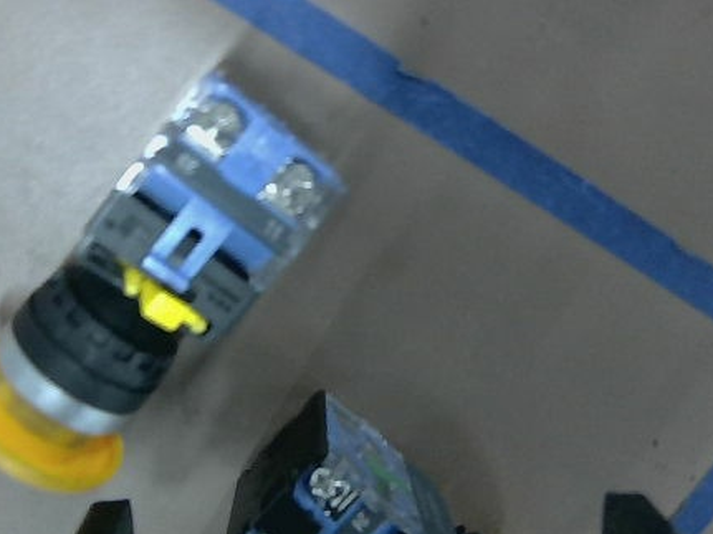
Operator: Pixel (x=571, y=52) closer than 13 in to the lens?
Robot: yes
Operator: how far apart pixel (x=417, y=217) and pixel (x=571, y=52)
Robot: 1.8 in
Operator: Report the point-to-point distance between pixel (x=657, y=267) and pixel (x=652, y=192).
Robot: 0.7 in
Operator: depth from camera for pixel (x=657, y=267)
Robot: 6.9 in
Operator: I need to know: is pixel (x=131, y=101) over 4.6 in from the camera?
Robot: yes
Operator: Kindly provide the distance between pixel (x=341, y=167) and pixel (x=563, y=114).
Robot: 1.9 in
